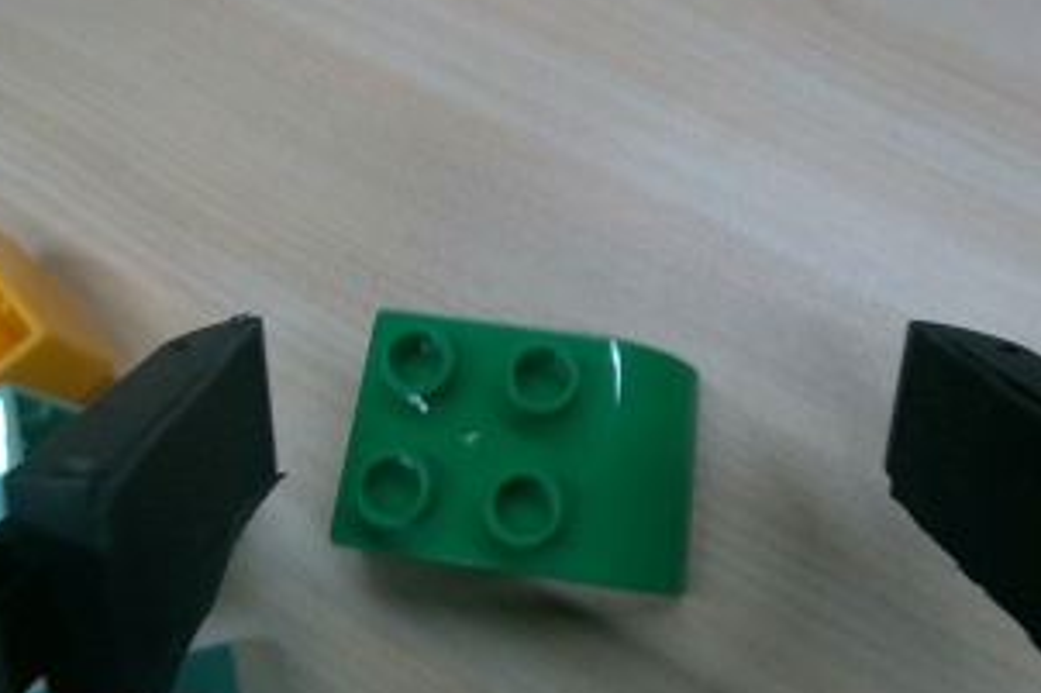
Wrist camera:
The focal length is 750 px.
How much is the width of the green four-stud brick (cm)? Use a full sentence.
The width across the green four-stud brick works out to 3.1 cm.

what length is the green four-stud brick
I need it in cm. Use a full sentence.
The real-world length of the green four-stud brick comes to approximately 4.7 cm.

